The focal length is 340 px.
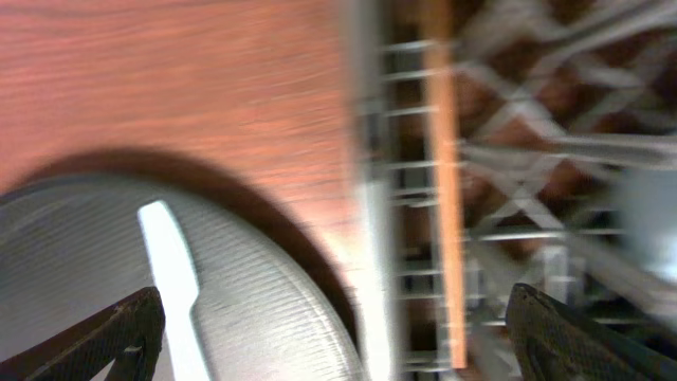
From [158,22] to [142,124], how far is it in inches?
2.67

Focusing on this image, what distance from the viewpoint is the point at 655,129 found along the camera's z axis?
0.181 m

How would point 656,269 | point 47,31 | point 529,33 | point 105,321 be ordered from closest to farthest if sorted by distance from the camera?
point 105,321, point 656,269, point 529,33, point 47,31

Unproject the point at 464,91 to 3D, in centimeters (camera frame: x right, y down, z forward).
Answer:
(7.7, -5.8, 20.3)

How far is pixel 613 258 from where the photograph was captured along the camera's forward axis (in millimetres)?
151

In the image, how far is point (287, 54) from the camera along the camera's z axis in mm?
216

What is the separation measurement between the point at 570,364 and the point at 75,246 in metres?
0.307

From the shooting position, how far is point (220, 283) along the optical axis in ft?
0.806

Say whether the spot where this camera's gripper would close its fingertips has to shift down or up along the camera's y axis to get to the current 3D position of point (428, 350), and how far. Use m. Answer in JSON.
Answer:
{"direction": "down", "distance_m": 0.073}

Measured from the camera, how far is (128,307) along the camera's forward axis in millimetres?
82

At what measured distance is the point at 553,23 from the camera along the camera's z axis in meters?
0.188

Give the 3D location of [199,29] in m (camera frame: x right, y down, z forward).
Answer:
(-0.088, -0.103, 0.220)

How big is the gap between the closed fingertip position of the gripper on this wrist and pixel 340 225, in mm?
136

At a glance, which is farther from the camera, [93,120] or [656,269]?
[93,120]

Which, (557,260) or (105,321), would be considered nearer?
(105,321)

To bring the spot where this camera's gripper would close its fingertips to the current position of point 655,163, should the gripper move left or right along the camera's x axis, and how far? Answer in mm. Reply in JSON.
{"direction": "right", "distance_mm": 114}

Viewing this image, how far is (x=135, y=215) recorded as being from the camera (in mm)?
244

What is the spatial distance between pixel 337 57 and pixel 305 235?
0.117m

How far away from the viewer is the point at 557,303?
80 millimetres

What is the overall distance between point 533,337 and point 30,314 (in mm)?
355

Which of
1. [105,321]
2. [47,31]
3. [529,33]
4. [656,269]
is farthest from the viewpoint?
[47,31]

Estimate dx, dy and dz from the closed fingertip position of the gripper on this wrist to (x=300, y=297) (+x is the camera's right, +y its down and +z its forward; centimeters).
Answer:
(-2.4, 4.1, 14.3)

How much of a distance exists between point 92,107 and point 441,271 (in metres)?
0.261

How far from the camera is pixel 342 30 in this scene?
0.685 ft

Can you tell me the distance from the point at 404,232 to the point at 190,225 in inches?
5.78

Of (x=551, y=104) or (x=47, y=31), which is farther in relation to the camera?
(x=47, y=31)

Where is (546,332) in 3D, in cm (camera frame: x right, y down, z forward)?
(4.9, 3.4, 7.9)
